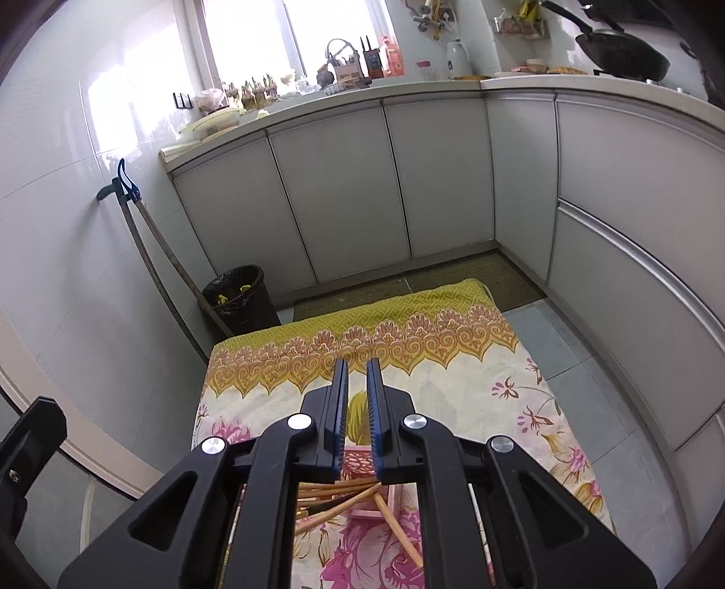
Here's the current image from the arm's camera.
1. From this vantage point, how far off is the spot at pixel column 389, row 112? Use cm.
79.8 centimetres
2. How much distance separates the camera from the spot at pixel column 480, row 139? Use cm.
86.8 centimetres
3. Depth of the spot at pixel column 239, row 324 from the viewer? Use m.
0.832 metres
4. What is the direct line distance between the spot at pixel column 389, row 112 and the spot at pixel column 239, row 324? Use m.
0.866 metres
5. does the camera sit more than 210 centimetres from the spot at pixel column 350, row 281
no
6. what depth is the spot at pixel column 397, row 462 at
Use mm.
65 millimetres
